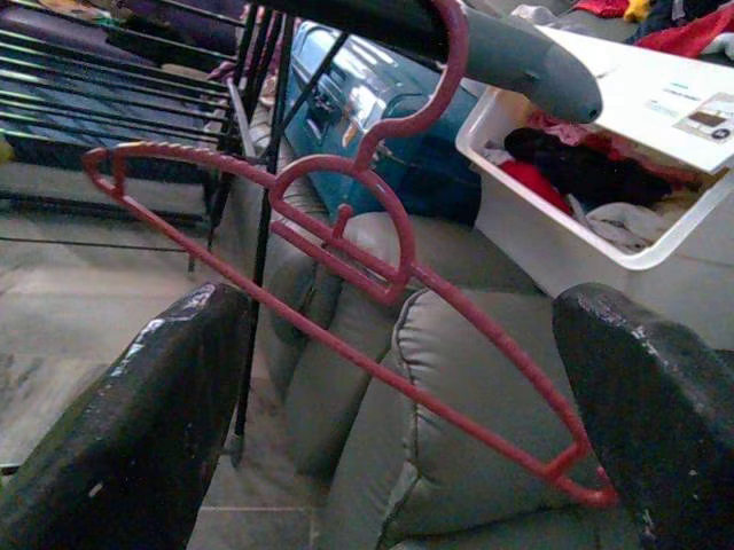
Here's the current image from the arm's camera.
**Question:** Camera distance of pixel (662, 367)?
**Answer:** 0.066 m.

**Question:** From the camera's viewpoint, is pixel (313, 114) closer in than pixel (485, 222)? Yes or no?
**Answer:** No.

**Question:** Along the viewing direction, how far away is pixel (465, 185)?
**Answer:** 0.738 m.

